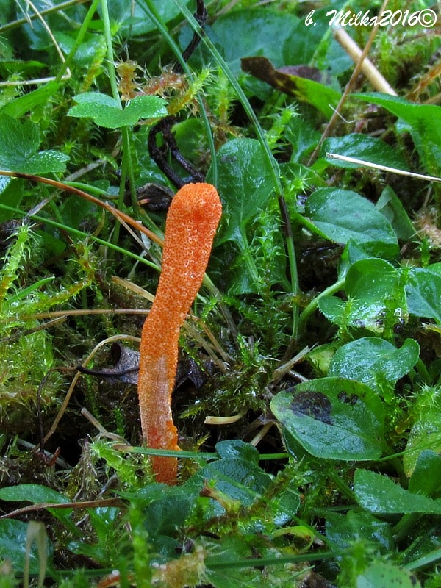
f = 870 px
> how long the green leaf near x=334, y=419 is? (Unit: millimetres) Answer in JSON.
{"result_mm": 15}
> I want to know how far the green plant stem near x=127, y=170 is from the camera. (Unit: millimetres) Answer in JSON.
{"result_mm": 140}
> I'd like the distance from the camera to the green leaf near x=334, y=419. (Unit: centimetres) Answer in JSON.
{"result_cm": 11.6}
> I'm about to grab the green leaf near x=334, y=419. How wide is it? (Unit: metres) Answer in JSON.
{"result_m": 0.011}
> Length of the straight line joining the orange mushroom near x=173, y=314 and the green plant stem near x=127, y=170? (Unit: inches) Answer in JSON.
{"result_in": 1.4}
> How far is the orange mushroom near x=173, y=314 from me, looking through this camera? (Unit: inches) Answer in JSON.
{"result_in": 4.4}
